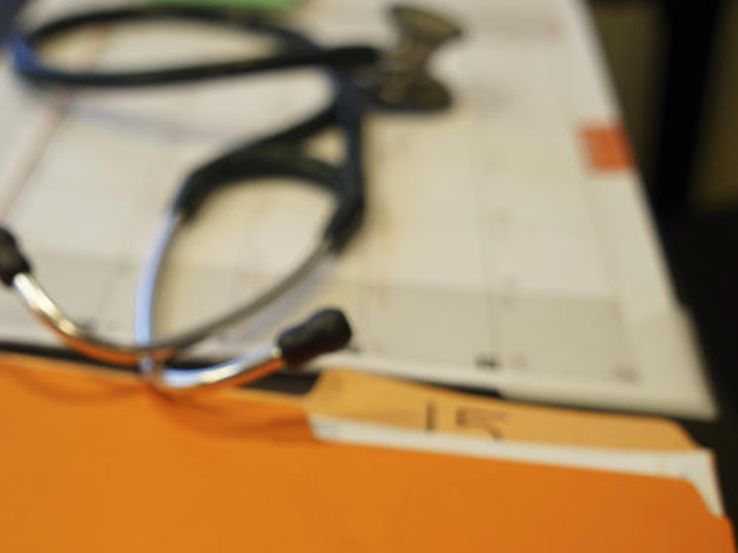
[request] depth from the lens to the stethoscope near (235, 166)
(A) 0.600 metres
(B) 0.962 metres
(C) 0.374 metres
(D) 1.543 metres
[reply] C
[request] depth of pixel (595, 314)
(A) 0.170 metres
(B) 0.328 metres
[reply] B
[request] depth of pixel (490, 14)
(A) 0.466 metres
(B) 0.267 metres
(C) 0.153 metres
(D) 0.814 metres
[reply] A
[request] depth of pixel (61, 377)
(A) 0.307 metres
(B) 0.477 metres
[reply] A
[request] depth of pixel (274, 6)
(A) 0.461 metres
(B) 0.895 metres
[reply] A
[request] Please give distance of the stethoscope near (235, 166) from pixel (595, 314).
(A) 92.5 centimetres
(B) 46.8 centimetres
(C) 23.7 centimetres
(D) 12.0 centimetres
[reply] D
